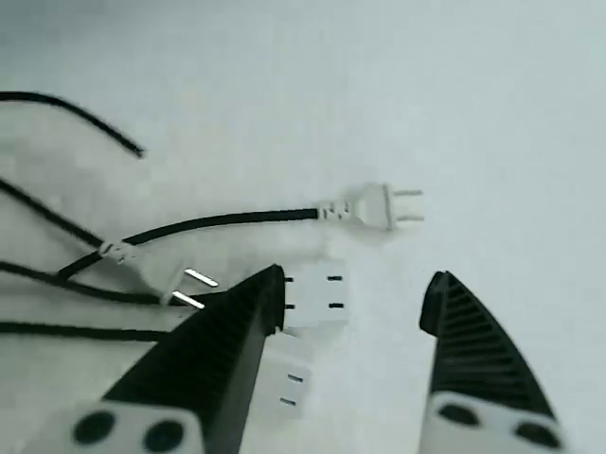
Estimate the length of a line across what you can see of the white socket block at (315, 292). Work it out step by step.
Real size: about 3.0 cm
Opposite edges: (315, 261), (316, 327)
Apparent size = sqrt((316 - 315)^2 + (327 - 261)^2) = 66 px
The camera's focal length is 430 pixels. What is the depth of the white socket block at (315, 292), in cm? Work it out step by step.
Distance = focal length * real size / apparent size = 430 * 3.0 / 66 = 19.5 cm
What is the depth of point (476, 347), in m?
0.095
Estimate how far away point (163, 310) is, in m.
0.207
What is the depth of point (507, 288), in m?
0.222
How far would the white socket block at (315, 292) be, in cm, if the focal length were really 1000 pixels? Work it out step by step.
Distance = focal length * real size / apparent size = 1000 * 3.0 / 66 = 45.5 cm
